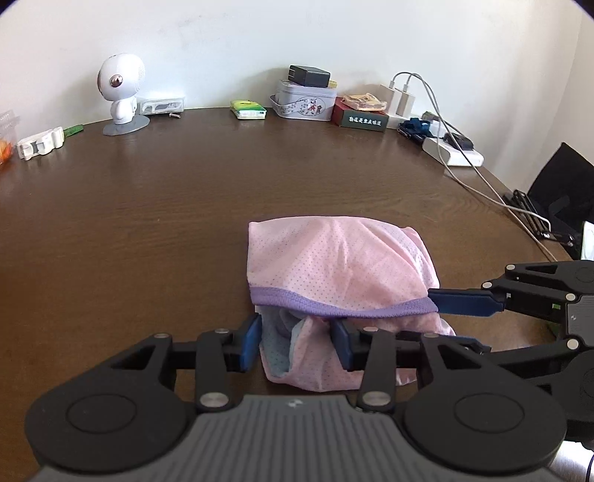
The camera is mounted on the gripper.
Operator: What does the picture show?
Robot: Black robot grippers with blue tips are at a folded pink cloth with a purple edge on a brown table, with small items and cables along the wall.
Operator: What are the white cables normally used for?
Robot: They are normally used to carry power or data to electronic devices.
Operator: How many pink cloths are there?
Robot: Just one.
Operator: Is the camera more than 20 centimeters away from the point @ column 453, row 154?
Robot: yes
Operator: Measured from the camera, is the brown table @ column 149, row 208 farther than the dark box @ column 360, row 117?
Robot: no
